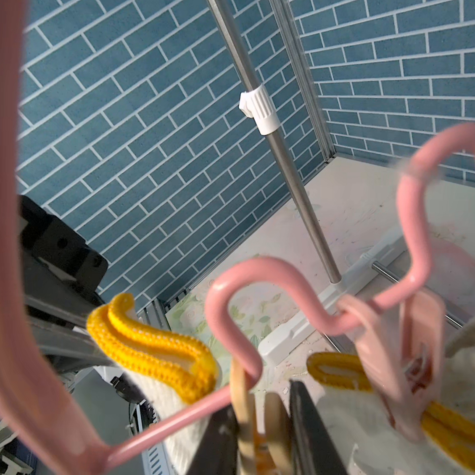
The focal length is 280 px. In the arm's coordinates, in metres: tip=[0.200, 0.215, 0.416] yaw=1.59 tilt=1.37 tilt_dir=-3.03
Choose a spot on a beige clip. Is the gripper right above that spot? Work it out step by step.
Beige clip: pixel (240, 389)
Spot straight below the gripper: (258, 393)
Error right in the image ≈ 0.003 m
Error up in the image ≈ -0.006 m
Image right, in the arm's axes = (cos(yaw), sin(yaw)) = (cos(1.59), sin(1.59)) = (-0.019, 1.000)
Image up, in the arm's axes = (-sin(yaw), cos(yaw)) = (-1.000, -0.019)
Move = error right * image right + error up * image up = 0.003 * (-0.019, 1.000) + (-0.006) * (-1.000, -0.019) = (0.006, 0.003) m
Target = tip + move = (0.200, 0.215) + (0.006, 0.003) = (0.206, 0.218) m
Length of the move = sqrt(0.006^2 + 0.003^2) = 0.007 m
Lined up (within 0.02 m)? 0.007 < 0.02, so yes
